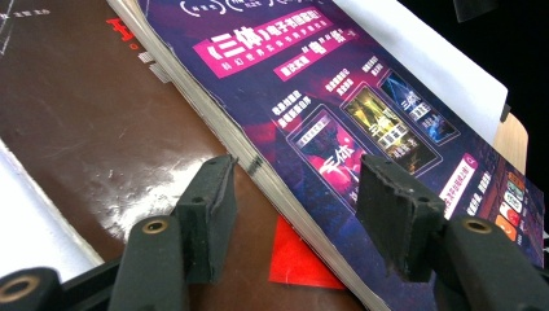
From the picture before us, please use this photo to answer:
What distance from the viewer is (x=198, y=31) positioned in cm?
15.2

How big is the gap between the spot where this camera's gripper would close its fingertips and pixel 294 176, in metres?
0.009

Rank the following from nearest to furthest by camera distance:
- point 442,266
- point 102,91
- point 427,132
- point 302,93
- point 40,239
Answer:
point 442,266, point 40,239, point 102,91, point 302,93, point 427,132

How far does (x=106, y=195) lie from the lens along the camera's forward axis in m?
0.102

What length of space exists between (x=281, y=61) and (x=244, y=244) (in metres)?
0.107

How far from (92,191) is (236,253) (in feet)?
0.188

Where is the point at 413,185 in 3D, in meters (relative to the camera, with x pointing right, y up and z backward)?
(0.039, -0.008, -0.078)

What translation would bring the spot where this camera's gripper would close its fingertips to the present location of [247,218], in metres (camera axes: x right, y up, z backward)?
(-0.021, -0.019, -0.005)

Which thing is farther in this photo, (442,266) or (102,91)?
(102,91)

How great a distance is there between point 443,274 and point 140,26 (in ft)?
0.528

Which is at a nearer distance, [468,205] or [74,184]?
[74,184]

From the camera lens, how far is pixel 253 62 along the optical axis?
6.13 inches

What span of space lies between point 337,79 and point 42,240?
0.538 ft

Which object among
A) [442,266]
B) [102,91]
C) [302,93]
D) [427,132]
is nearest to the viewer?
[442,266]

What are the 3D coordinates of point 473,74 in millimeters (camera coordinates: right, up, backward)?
(214, 87, -299)

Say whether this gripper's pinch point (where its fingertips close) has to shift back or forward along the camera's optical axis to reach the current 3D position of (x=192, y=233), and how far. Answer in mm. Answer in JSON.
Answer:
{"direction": "back", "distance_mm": 43}

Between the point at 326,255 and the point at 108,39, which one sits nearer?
the point at 326,255

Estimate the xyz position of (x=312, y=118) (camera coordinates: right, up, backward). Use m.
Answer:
(0.021, 0.020, -0.150)

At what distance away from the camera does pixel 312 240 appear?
0.116 meters

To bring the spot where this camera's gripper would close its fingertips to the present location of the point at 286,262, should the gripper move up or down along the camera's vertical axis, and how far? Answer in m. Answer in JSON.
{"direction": "down", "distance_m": 0.036}

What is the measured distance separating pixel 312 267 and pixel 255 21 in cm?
14.8

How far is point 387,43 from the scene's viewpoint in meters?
0.264

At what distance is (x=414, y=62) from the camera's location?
26.4 centimetres

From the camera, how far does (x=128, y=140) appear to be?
11.6cm

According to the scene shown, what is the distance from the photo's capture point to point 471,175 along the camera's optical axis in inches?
6.96

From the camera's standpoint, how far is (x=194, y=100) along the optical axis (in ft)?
0.440
